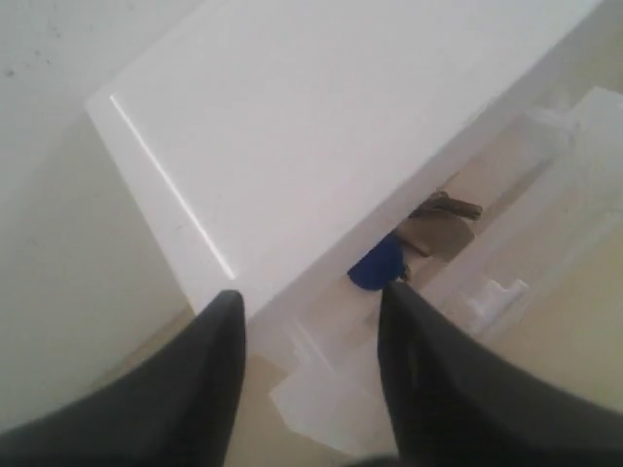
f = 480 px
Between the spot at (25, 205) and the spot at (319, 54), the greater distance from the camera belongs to the spot at (25, 205).
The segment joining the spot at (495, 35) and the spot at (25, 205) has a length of 340 millimeters.
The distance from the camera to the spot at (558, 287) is 372 millimeters.
